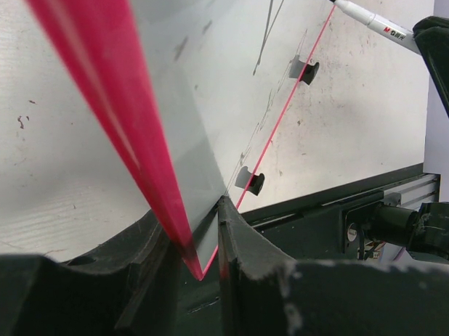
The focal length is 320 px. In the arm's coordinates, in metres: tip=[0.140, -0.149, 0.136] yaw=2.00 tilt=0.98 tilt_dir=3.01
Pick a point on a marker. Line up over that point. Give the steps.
Marker: pixel (392, 31)
Where the gripper would land: (102, 172)
Gap right in the picture ≈ 0.154 m
Gap up in the picture ≈ 0.103 m
Picture right, in the arm's axes = (cos(yaw), sin(yaw)) = (cos(2.00), sin(2.00)) = (-0.416, 0.909)
Picture up, in the arm's axes = (-sin(yaw), cos(yaw)) = (-0.909, -0.416)
Move = gap right · picture right + gap up · picture up = 0.154 · (-0.416, 0.909) + 0.103 · (-0.909, -0.416) = (-0.158, 0.097) m
Goal = tip + move = (0.140, -0.149) + (-0.158, 0.097) = (-0.018, -0.052) m
Length of the move = √((-0.158)² + 0.097²) = 0.185 m
Lined up before moving (within 0.02 m)? 0.185 ≥ 0.02, so no
